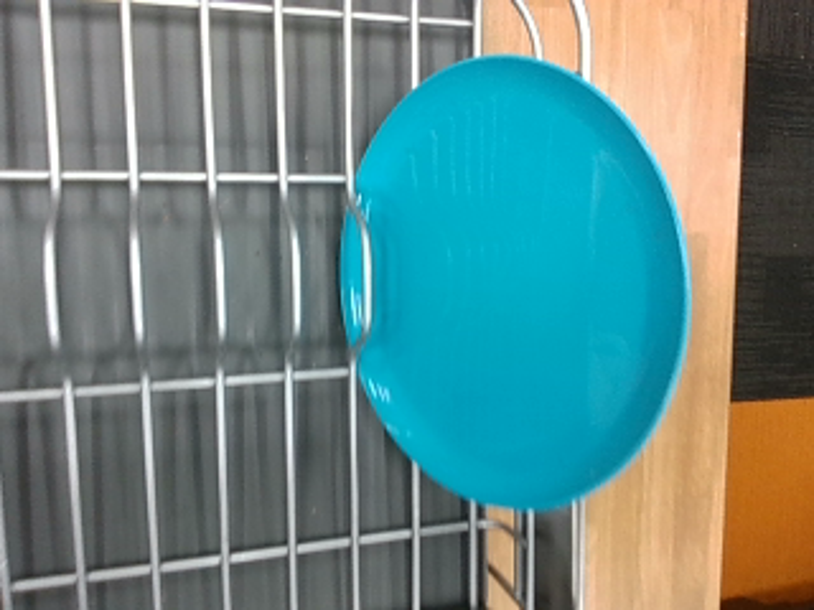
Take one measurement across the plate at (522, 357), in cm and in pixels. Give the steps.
Real size ≈ 16.9 cm
Edges: (521, 56), (527, 506)
Apparent size = √((527 - 521)² + (506 - 56)²) = 450 px
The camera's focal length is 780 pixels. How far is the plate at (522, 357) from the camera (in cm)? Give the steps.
Depth = focal length × real size / apparent size = 780 × 16.9 / 450 = 29.3 cm
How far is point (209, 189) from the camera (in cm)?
33.6
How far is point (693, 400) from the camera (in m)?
0.487
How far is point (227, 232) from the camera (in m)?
0.359
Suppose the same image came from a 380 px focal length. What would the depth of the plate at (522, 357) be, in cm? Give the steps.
Depth = focal length × real size / apparent size = 380 × 16.9 / 450 = 14.3 cm
